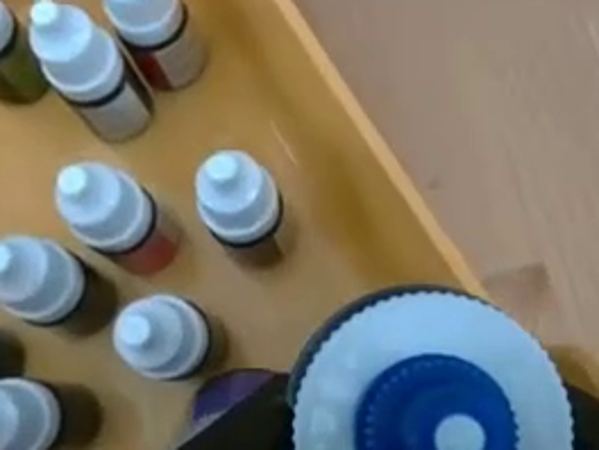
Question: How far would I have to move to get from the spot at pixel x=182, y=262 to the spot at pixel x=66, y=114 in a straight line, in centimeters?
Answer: 5.3 centimetres

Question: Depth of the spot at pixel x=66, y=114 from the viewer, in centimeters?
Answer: 20.8 centimetres

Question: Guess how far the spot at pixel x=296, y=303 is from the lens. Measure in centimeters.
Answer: 18.7 centimetres

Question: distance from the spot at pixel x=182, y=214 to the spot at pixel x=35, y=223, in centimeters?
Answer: 4.0 centimetres

